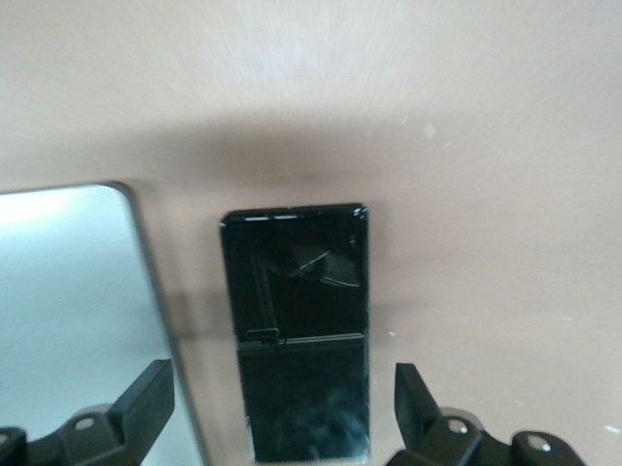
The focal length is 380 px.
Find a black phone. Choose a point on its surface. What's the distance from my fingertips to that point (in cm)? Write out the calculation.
Where the fingertips would meet: pixel (288, 371), depth ≈ 16.4 cm
Black phone: pixel (294, 259), depth ≈ 17.7 cm
Forward = object depth − fingertip depth = 17.7 − 16.4 = 1.3 cm
Right of the fingertips ≈ 0.2 cm
Down from the fingertips ≈ -4.8 cm
Total distance = √(forward² + right² + down²) = √(1.3² + 0.2² + (-4.8)²) = 5.0 cm
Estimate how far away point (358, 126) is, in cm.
17.2
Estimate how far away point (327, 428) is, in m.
0.213
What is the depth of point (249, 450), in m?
0.235
